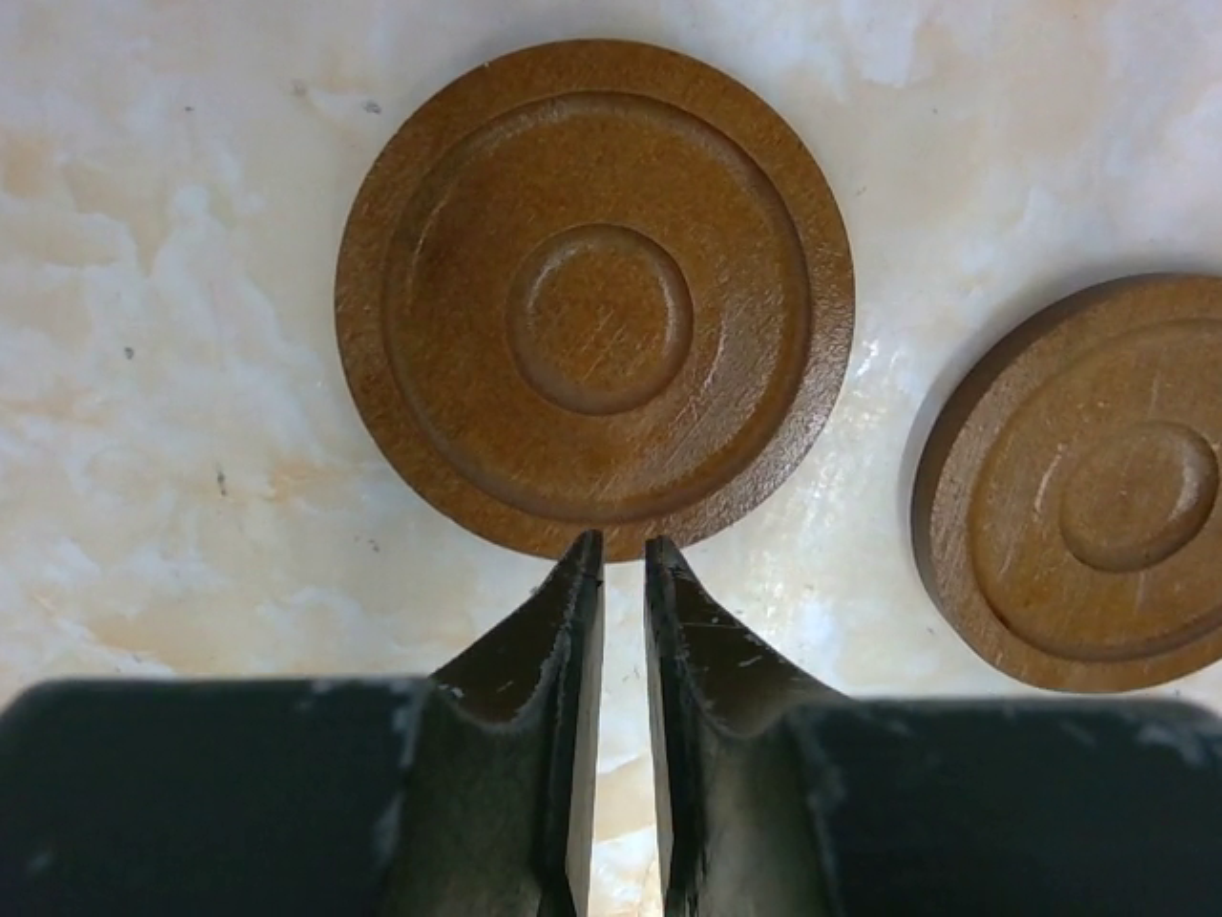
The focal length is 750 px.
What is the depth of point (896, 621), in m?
0.199
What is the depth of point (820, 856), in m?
0.031
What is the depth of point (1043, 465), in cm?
17.8
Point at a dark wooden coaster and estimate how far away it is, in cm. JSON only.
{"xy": [596, 277], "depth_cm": 15.7}
